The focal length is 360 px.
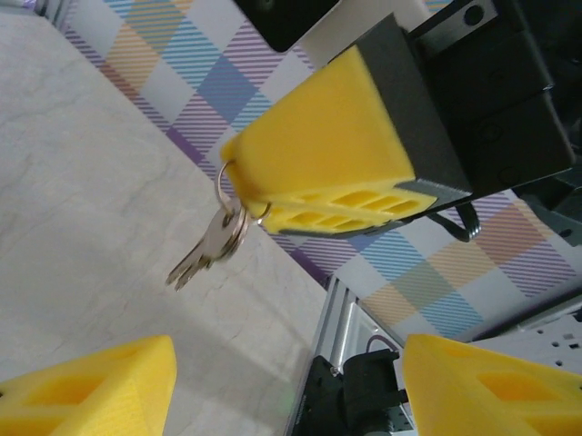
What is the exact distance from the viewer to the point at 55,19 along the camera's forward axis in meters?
0.653

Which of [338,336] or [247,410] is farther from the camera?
[338,336]

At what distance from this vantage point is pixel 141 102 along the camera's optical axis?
70.0cm

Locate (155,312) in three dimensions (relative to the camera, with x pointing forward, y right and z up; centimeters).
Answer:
(41.7, -15.3, -11.0)

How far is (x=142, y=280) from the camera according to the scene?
43.2 centimetres

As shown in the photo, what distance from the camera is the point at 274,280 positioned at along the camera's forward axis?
60.1 cm

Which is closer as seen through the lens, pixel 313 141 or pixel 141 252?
pixel 313 141

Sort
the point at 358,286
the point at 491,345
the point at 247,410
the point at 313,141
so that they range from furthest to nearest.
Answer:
1. the point at 358,286
2. the point at 247,410
3. the point at 491,345
4. the point at 313,141

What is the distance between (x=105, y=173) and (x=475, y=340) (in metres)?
0.740

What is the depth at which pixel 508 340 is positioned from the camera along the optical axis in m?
0.365

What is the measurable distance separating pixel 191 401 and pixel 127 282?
15.2cm

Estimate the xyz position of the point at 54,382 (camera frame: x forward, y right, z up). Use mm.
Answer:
(68, -45, -32)

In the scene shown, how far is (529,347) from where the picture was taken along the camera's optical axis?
34.7 cm

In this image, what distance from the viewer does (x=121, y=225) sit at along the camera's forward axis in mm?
459

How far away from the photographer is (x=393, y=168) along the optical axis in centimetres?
7.9

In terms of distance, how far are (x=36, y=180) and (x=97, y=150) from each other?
0.111m

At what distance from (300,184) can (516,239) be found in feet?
2.195
